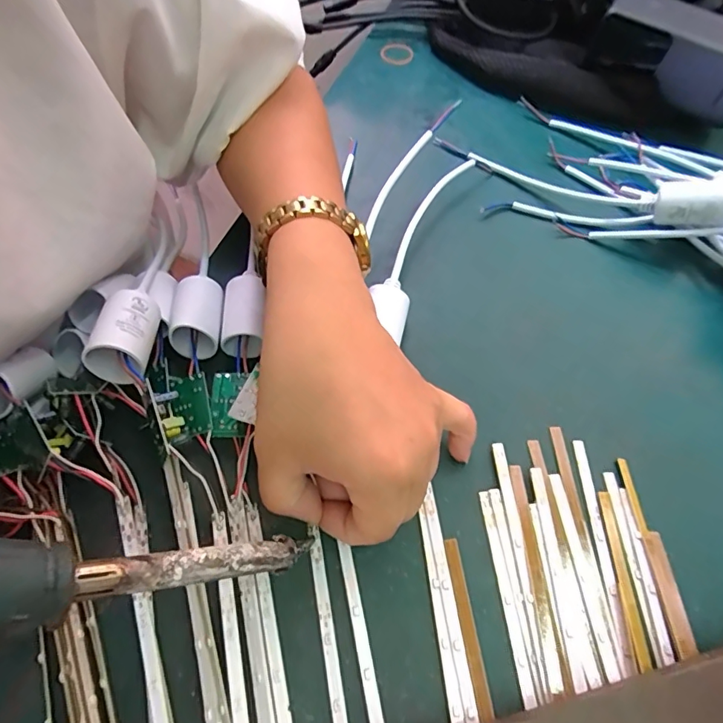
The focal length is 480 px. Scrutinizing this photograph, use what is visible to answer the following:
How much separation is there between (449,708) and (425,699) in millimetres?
11

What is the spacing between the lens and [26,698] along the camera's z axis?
0.202 metres

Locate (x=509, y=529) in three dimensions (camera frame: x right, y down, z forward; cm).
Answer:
(7.6, 8.6, 24.7)

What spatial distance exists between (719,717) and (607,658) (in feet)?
0.136

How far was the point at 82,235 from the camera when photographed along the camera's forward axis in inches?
9.14

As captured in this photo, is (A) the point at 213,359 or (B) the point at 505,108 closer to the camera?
(A) the point at 213,359

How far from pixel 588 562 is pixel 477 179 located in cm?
28.1

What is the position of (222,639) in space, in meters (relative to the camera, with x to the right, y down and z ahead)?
(-0.059, 0.119, 0.205)

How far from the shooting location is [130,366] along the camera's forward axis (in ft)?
0.756

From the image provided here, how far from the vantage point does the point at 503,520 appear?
0.249 meters

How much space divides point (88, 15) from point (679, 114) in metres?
0.433

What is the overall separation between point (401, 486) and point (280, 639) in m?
0.098

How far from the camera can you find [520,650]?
222 millimetres

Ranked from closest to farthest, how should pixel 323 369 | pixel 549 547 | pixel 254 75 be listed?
pixel 323 369, pixel 549 547, pixel 254 75

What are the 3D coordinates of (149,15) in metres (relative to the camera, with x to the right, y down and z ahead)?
(-0.097, -0.159, 0.221)

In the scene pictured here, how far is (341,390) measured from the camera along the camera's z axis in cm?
19.1

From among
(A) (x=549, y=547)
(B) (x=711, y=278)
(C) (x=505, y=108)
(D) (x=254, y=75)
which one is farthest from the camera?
(C) (x=505, y=108)

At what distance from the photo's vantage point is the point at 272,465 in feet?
0.701

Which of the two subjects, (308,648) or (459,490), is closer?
(308,648)

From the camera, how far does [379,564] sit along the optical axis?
0.238m

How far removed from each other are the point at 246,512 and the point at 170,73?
23.0 centimetres

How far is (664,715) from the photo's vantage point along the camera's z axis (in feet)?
0.633
